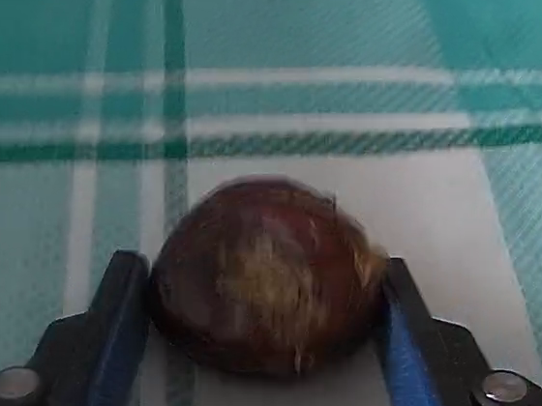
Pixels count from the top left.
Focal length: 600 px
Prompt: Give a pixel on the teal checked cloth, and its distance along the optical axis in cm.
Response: (30,20), 17 centimeters

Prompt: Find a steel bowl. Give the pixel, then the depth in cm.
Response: I'd need a view that shows the steel bowl, and this one doesn't.

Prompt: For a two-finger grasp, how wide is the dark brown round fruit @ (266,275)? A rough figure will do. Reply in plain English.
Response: Close to 4 centimeters.

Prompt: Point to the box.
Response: The camera can't see the box from here.

